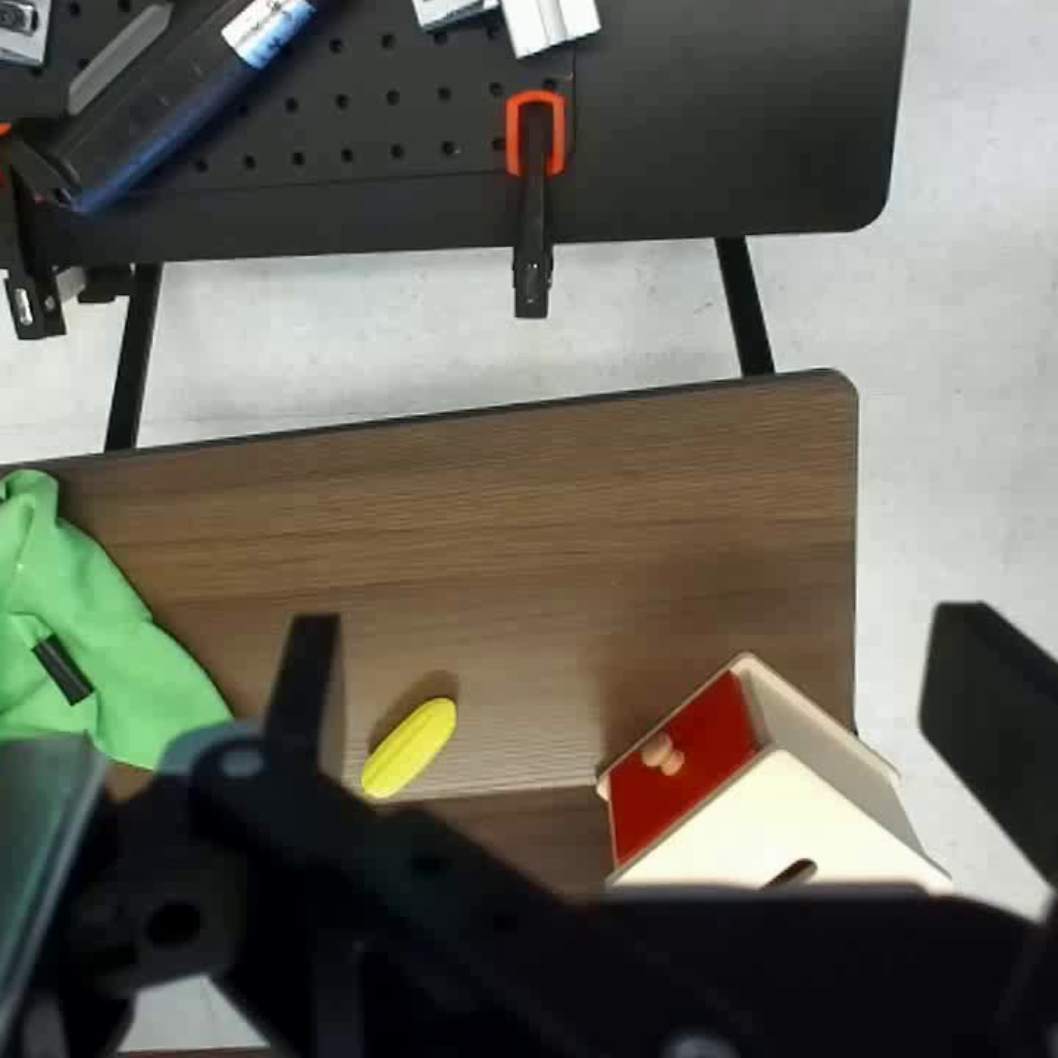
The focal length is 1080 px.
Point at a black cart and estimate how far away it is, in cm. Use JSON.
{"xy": [738, 131], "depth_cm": 54.6}
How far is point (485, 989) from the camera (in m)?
0.08
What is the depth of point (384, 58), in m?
0.53
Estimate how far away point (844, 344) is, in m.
1.25
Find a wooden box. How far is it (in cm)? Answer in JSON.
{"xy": [760, 825], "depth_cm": 57.3}
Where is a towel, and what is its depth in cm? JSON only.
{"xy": [115, 610], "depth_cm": 70.5}
